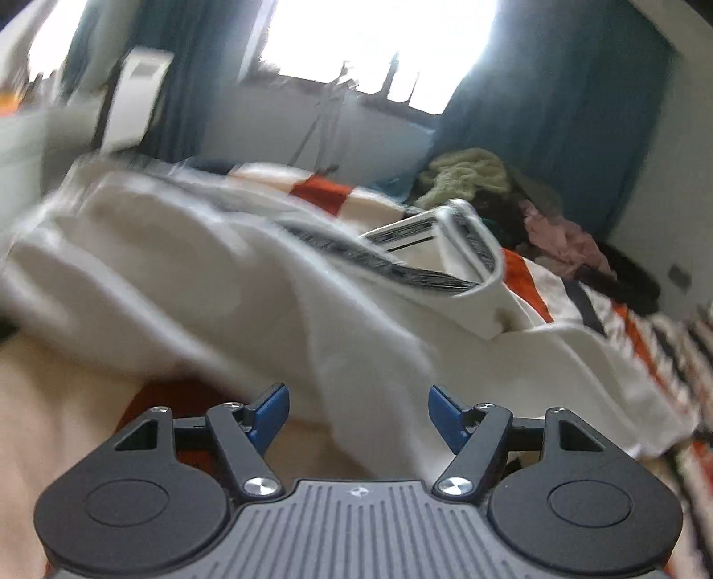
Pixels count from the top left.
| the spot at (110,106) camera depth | 2.3ft. |
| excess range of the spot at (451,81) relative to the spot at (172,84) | 0.9ft. |
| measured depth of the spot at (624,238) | 5.4ft. |
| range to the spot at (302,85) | 4.7ft. |
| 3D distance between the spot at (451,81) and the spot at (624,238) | 4.8ft. |
